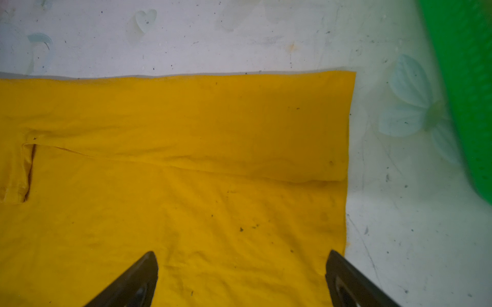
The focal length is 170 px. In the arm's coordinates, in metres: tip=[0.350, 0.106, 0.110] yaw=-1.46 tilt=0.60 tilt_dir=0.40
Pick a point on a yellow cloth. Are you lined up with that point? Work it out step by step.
Yellow cloth: pixel (233, 199)
Spot straight below the gripper: (256, 219)
Gap right in the picture ≈ -0.027 m
Gap up in the picture ≈ 0.020 m
Picture right, in the arm's axes = (cos(yaw), sin(yaw)) = (cos(-1.46), sin(-1.46)) = (0.111, -0.994)
Picture up, in the arm's axes = (-sin(yaw), cos(yaw)) = (0.994, 0.111)
Move = gap right × picture right + gap up × picture up = -0.027 × (0.111, -0.994) + 0.020 × (0.994, 0.111) = (0.017, 0.029) m
New position = tip + move = (0.350, 0.106) + (0.017, 0.029) = (0.367, 0.135) m
Distance to move = √(0.017² + 0.029²) = 0.034 m
Lined up (within 0.02 m)? 0.034 ≥ 0.02, so no
